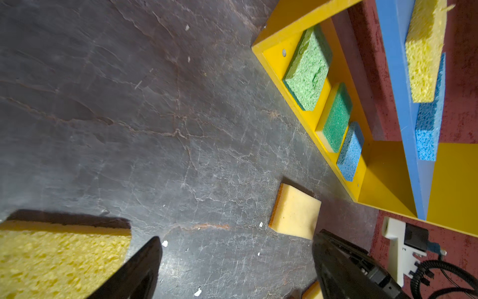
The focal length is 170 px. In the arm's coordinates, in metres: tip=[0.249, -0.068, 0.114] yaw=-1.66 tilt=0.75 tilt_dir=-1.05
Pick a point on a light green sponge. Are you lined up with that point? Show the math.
Light green sponge: at (306, 74)
Going straight down, the gripper lands at: (174, 194)
Offset right in the picture ≈ 0.189 m
Offset up in the picture ≈ 0.146 m
Picture right, in the arm's axes = (cos(yaw), sin(yaw)) = (cos(-1.66), sin(-1.66)) = (-0.089, -0.996)
Picture up, in the arm's axes = (-sin(yaw), cos(yaw)) = (0.996, -0.089)
Move = offset right · picture right + offset up · picture up = 0.189 · (-0.089, -0.996) + 0.146 · (0.996, -0.089) = (0.129, -0.201) m
Goal = tip + move = (0.249, -0.068) + (0.129, -0.201) = (0.378, -0.269) m
Distance to move = √(0.129² + (-0.201)²) = 0.239 m
Lined up (within 0.02 m)? 0.239 ≥ 0.02, so no
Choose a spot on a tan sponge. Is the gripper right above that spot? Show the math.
Tan sponge: at (296, 210)
Going straight down, the gripper lands at: (174, 194)
Offset right in the picture ≈ 0.193 m
Offset up in the picture ≈ -0.058 m
Picture right, in the arm's axes = (cos(yaw), sin(yaw)) = (cos(-1.66), sin(-1.66)) = (-0.089, -0.996)
Picture up, in the arm's axes = (-sin(yaw), cos(yaw)) = (0.996, -0.089)
Move = offset right · picture right + offset up · picture up = 0.193 · (-0.089, -0.996) + (-0.058) · (0.996, -0.089) = (-0.075, -0.187) m
Goal = tip + move = (0.249, -0.068) + (-0.075, -0.187) = (0.174, -0.255) m
Distance to move = √((-0.075)² + (-0.187)²) = 0.201 m
Lined up (within 0.02 m)? 0.201 ≥ 0.02, so no
